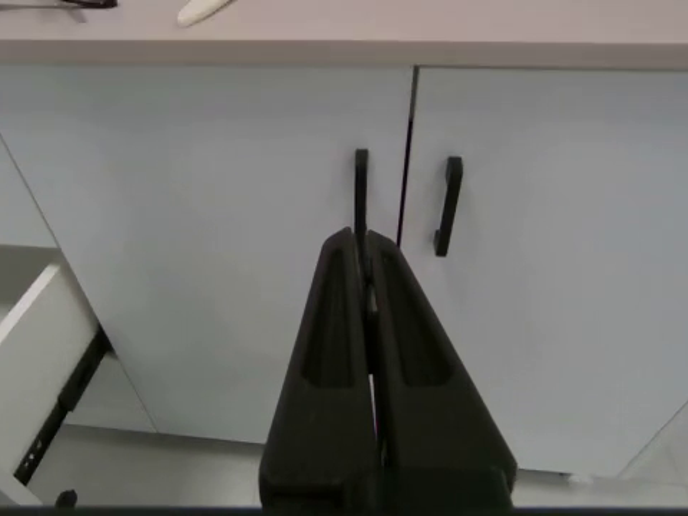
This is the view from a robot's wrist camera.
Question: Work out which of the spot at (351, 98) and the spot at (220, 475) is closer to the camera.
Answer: the spot at (351, 98)

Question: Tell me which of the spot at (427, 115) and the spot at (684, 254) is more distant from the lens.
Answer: the spot at (684, 254)

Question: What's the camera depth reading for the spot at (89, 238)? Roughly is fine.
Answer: 49 cm

